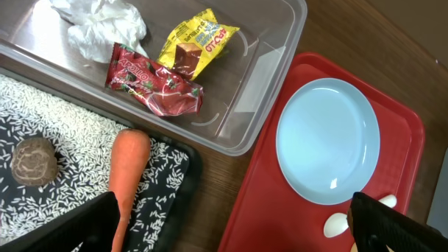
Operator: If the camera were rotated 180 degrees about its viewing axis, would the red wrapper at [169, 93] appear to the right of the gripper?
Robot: yes
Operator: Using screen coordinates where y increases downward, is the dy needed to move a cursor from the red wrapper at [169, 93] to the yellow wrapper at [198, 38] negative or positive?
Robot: negative
